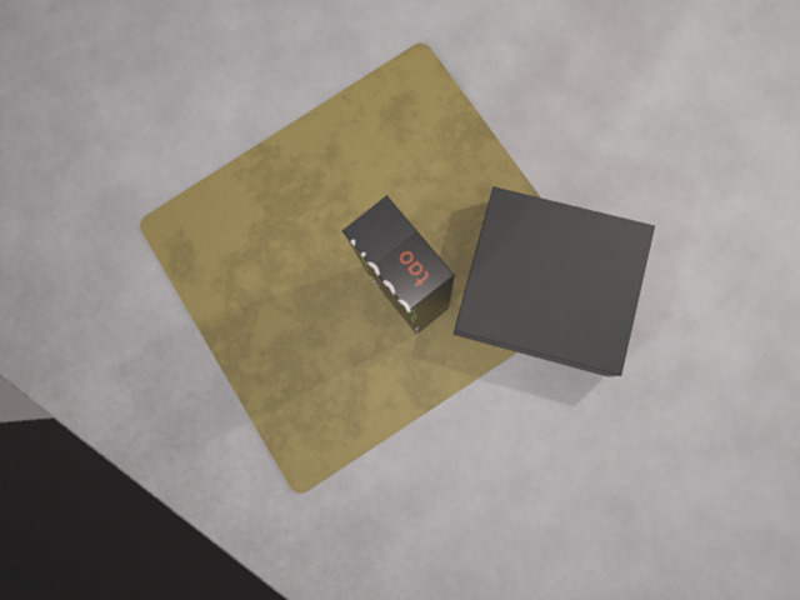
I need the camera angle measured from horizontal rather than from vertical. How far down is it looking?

80°

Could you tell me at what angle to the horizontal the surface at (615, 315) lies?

0°

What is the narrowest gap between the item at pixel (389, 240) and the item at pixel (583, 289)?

0.8 centimetres

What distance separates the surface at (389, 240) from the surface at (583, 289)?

16.7 centimetres

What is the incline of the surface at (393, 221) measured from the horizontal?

0°

